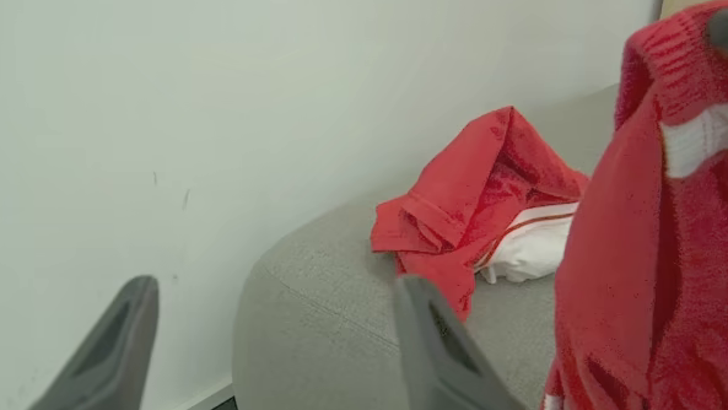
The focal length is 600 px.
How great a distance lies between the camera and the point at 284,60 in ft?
2.397

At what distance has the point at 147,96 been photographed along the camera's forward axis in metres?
0.601

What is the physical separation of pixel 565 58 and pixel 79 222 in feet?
3.373

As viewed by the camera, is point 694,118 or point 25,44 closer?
point 694,118

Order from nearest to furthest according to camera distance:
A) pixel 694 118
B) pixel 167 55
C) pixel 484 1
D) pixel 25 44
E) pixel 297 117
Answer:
pixel 694 118 < pixel 25 44 < pixel 167 55 < pixel 297 117 < pixel 484 1

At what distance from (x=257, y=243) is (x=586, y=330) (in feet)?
1.887

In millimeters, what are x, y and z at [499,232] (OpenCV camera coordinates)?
(106, 23, 492)

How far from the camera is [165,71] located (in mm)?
610

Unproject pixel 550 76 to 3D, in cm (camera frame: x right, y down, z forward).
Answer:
(35.7, -24.5, 124.5)

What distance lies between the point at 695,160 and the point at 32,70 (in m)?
0.512

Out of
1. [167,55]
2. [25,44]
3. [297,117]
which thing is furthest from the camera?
[297,117]

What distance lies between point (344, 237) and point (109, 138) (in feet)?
0.846

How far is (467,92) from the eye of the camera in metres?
1.045

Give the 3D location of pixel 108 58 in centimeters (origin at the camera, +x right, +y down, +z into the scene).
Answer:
(-24.5, -14.3, 56.0)

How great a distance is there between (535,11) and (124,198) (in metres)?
0.835

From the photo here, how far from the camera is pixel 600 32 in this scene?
4.466 feet

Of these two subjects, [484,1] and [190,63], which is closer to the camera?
[190,63]

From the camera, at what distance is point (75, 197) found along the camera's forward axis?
563 millimetres

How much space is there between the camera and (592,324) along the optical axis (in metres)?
0.234

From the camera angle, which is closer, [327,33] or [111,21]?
[111,21]

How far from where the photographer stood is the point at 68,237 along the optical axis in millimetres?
567

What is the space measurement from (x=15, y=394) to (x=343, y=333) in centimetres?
35.8

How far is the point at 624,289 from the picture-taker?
228mm
